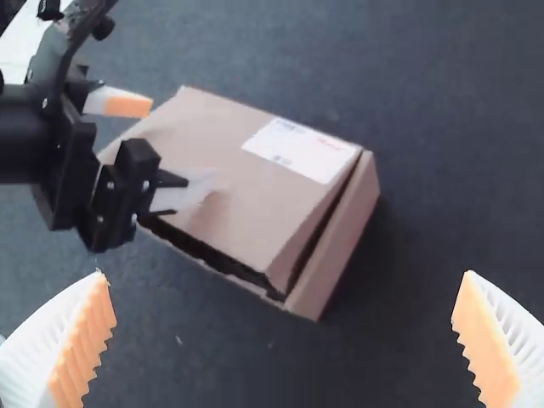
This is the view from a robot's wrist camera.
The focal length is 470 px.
how much behind pixel column 518, row 209 is pixel column 273, row 72
Answer in m.
0.113
What's the range from the camera to pixel column 172, row 392? Answer in m.
0.392
Which is farther from the spot the photo was taken from, pixel column 271, row 27 or pixel column 166, row 364?
pixel column 271, row 27
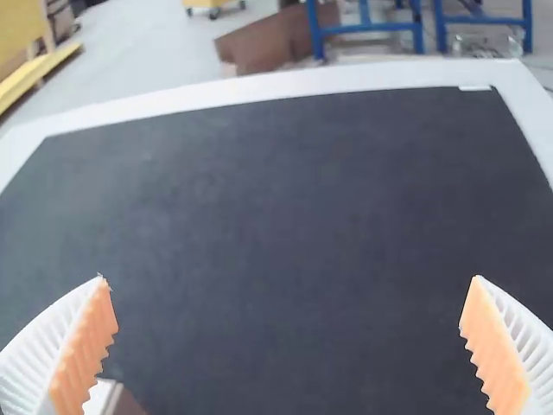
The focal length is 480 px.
how much behind pixel column 164, row 327 is pixel column 30, row 70
Answer in m.
3.602
What's the range from the camera to pixel column 265, row 60? Answer in m.
3.076
Which is farther from the spot the photo was taken from, pixel column 455, row 100 or pixel column 361, row 78?
pixel column 361, row 78
